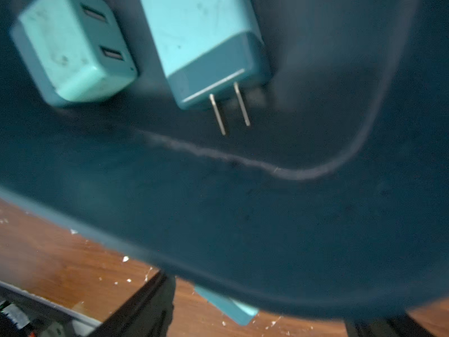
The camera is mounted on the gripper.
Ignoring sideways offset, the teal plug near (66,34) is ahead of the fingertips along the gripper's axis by 3.9 cm.
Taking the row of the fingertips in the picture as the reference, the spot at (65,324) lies below it.
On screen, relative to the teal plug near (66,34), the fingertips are lower.
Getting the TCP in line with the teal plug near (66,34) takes 8.7 cm to the left and 10.1 cm up.
